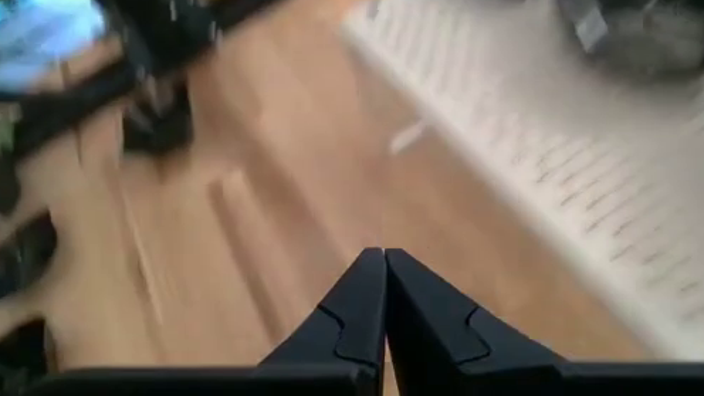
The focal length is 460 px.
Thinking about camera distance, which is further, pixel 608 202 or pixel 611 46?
pixel 611 46

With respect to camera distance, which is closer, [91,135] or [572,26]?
[572,26]

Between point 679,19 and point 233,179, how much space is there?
1.287 feet

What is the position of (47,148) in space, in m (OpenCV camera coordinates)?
(-0.407, -0.067, 0.599)

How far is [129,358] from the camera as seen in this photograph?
1.351 feet

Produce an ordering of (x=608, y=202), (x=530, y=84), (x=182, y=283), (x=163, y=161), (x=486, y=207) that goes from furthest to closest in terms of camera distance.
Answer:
(x=163, y=161) → (x=182, y=283) → (x=486, y=207) → (x=530, y=84) → (x=608, y=202)

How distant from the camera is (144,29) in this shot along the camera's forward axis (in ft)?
1.822

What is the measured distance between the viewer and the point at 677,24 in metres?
0.228

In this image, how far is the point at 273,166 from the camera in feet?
1.566

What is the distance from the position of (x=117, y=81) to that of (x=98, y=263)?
0.851 ft

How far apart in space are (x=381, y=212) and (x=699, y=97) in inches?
9.83

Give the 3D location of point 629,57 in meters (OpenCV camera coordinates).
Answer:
(0.141, -0.071, 0.231)

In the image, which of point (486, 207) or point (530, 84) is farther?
point (486, 207)

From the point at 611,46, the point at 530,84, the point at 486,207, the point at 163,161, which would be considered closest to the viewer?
the point at 611,46

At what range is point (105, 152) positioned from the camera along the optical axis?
561mm

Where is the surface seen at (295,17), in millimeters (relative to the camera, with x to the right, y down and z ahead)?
(-73, -236, 592)

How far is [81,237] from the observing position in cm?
50.0

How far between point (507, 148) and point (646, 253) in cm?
8.0

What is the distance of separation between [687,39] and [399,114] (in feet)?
0.883

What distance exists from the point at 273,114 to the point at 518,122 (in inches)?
12.89

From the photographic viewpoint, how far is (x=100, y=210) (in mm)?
514

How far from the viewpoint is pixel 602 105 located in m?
0.234

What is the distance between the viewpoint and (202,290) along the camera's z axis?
426 millimetres
